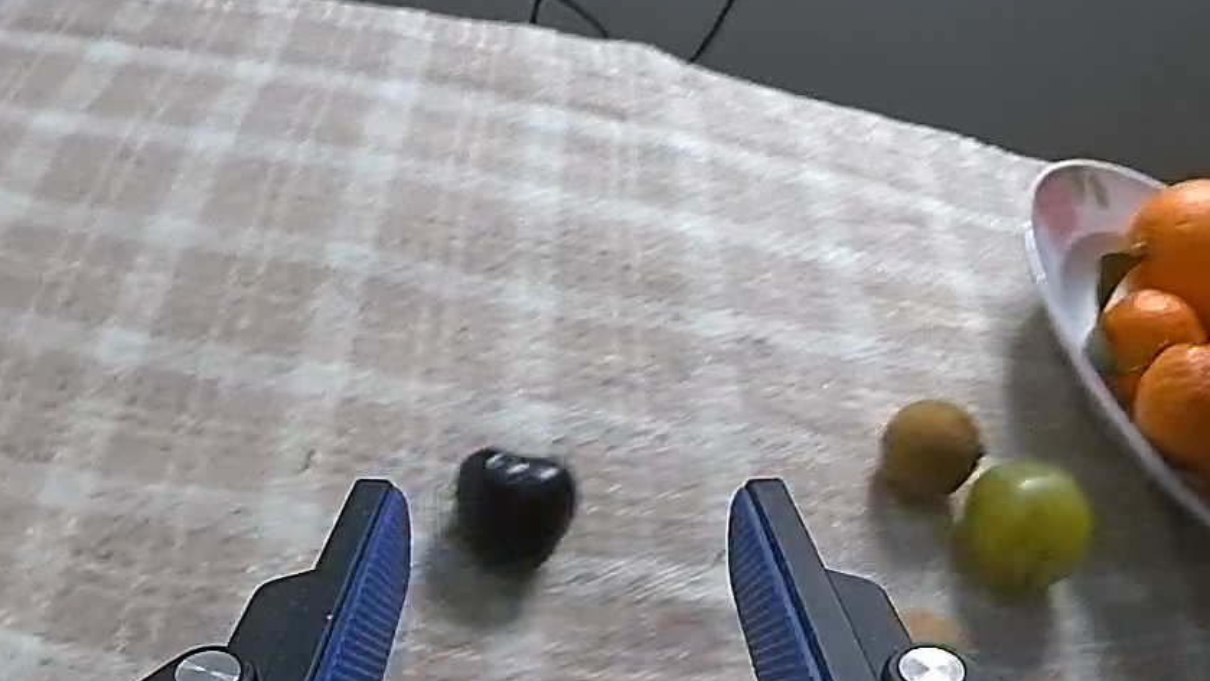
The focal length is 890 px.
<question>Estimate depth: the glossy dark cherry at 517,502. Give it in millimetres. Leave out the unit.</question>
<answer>169</answer>
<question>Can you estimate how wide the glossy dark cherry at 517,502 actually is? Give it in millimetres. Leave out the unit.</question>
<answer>24</answer>
